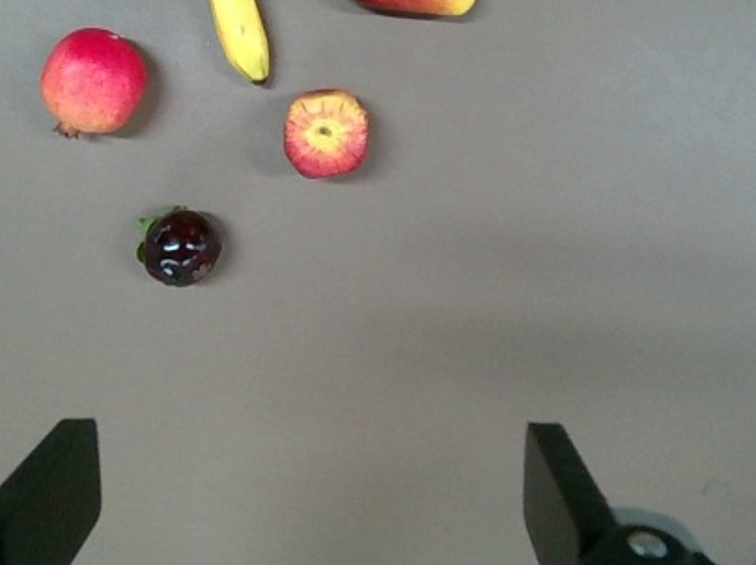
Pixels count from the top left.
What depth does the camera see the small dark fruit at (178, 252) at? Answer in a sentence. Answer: The estimated depth of the small dark fruit at (178, 252) from the camera is 55.6 cm.
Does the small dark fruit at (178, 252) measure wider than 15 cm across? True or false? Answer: False.
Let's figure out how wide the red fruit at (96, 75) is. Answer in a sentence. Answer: A grasp on the red fruit at (96, 75) requires a jaw opening of about 7.4 cm.
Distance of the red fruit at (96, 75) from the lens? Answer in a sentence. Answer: The distance between the lens and the red fruit at (96, 75) is 52.5 cm.
